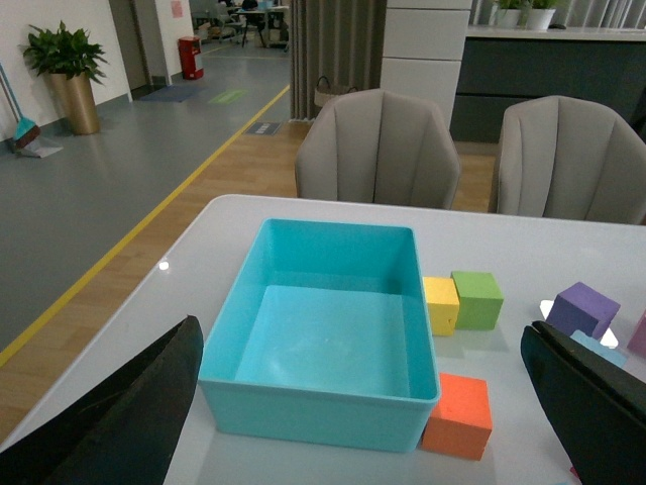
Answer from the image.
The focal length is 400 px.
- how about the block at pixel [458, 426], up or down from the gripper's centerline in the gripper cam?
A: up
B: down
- B
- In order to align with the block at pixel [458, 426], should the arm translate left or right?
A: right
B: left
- A
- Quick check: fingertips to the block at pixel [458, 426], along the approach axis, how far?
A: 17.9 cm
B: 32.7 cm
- A
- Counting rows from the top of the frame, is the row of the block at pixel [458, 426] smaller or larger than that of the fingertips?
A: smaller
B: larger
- B
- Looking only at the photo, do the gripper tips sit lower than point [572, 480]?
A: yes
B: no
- B
